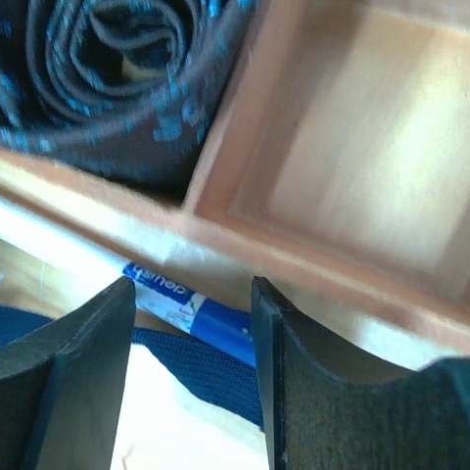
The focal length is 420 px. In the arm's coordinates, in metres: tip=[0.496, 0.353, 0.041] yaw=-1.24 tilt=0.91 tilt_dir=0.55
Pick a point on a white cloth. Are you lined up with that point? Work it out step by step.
White cloth: at (180, 433)
Spot straight below the gripper: (197, 286)
Error right in the image ~ -0.010 m
Error up in the image ~ -0.059 m
Image right, in the arm's axes = (cos(yaw), sin(yaw)) = (cos(-1.24), sin(-1.24)) = (0.325, -0.946)
Image up, in the arm's axes = (-sin(yaw), cos(yaw)) = (0.946, 0.325)
Move = error right * image right + error up * image up = -0.010 * (0.325, -0.946) + (-0.059) * (0.946, 0.325) = (-0.059, -0.010) m
Goal = tip + move = (0.496, 0.353) + (-0.059, -0.010) = (0.437, 0.343) m
Length of the move = sqrt((-0.059)**2 + (-0.010)**2) = 0.060 m
Lined up (within 0.02 m)? 0.060 >= 0.02, so no
